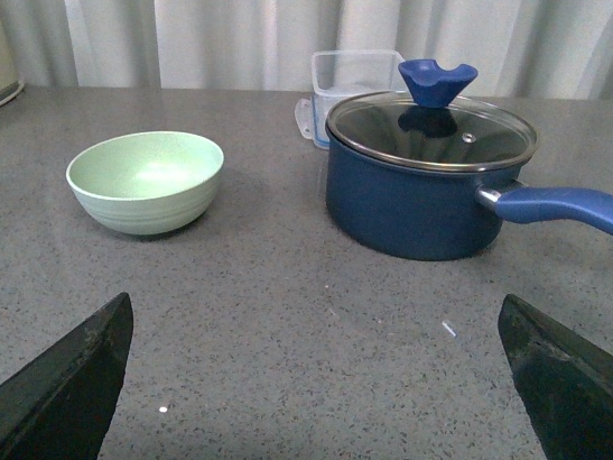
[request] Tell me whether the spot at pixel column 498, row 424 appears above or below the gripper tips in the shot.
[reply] In the shot, the spot at pixel column 498, row 424 is below the gripper tips.
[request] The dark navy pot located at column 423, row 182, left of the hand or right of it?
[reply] Hmm, right.
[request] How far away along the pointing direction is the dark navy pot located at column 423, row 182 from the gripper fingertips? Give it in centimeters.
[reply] Around 20.9 cm to go.
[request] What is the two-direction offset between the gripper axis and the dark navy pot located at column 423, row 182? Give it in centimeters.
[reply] Move 10.1 cm right and 7.6 cm down.
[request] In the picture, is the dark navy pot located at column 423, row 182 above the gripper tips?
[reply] Yes.
